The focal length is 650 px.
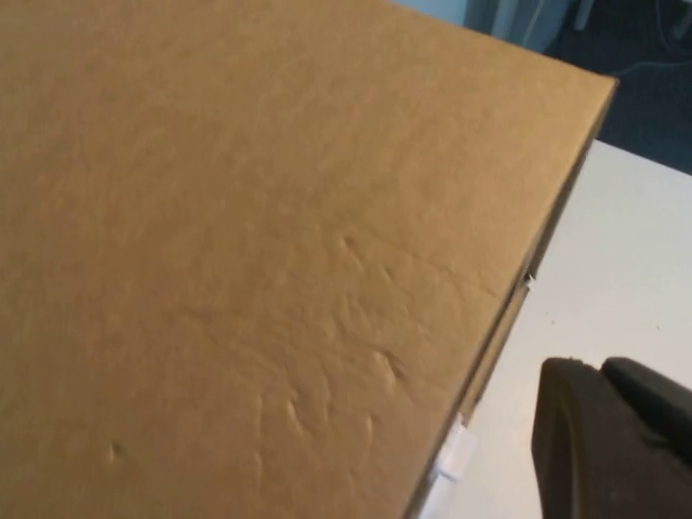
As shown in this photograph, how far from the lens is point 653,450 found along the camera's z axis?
0.084 m

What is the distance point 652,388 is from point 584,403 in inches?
0.49

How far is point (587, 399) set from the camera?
0.097 metres

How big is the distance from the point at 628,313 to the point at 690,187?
0.088 m

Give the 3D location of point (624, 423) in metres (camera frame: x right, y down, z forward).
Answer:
(0.039, 0.021, 0.090)

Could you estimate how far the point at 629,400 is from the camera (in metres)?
0.099

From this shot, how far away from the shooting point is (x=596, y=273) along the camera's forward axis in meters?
0.287

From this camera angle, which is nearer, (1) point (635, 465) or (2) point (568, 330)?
(1) point (635, 465)

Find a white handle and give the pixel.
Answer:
[455,455]

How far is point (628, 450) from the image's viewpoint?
0.084 metres

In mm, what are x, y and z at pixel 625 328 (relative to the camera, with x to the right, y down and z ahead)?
(118, 25, 272)

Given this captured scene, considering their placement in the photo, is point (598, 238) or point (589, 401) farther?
point (598, 238)

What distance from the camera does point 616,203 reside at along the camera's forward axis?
1.023 ft

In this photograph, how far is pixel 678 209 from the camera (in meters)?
0.311

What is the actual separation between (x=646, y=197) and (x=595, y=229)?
3.6cm

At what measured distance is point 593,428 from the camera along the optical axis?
8.9 cm

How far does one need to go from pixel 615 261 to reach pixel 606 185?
0.152ft
